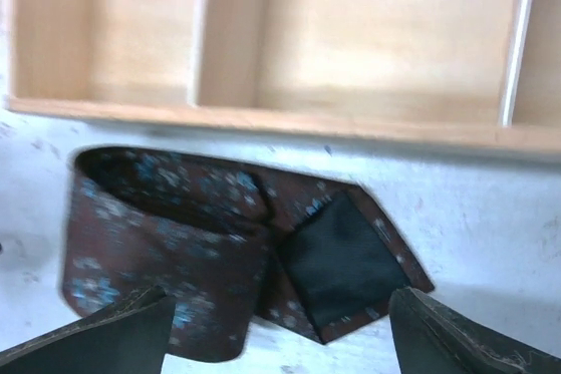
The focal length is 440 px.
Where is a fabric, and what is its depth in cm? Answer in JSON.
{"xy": [189, 224], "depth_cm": 17.7}
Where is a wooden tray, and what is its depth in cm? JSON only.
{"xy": [401, 69], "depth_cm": 18.0}
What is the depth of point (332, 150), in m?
0.200
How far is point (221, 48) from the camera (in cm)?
17.7
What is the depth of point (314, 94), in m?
0.196
